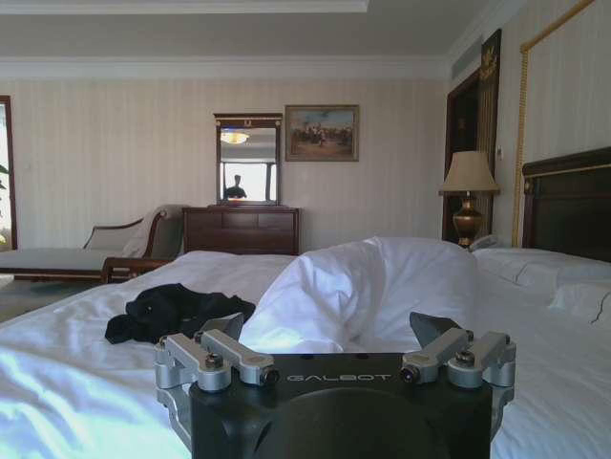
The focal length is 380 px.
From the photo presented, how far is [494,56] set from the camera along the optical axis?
2867 millimetres

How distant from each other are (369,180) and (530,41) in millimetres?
1966

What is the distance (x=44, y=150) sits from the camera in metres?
4.190

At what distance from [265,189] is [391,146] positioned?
4.721ft

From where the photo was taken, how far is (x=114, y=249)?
159.03 inches

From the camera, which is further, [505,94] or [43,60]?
[43,60]

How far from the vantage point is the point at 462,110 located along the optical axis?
12.393ft

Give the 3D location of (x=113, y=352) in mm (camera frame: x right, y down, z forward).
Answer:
(-388, 235, 751)

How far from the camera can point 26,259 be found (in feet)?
11.705

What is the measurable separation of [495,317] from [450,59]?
351.1 centimetres

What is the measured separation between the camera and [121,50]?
3816 mm

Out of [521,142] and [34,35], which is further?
[34,35]

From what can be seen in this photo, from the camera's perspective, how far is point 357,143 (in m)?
4.056

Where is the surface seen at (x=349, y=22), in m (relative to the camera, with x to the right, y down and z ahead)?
(0.376, -1.833, 3.225)

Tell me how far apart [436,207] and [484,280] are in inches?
97.22

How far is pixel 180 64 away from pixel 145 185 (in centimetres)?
137.7

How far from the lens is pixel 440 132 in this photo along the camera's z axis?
4.015 meters

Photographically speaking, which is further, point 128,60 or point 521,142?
point 128,60

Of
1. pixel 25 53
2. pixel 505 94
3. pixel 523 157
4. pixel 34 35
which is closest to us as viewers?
pixel 523 157

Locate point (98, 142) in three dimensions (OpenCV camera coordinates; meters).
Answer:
(-2.310, -1.025, 4.162)

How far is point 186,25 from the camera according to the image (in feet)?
10.718

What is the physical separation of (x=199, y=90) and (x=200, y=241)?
1679 millimetres

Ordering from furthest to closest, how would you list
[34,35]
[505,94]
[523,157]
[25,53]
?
[25,53]
[34,35]
[505,94]
[523,157]
